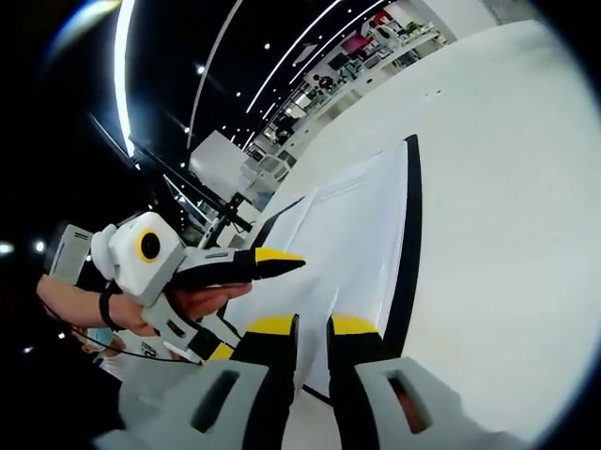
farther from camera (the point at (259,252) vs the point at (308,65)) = The point at (308,65)
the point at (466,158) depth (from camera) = 13.9 cm
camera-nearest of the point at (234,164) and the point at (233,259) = The point at (233,259)
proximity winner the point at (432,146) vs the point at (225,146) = The point at (432,146)
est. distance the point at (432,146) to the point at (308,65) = 623.7 cm
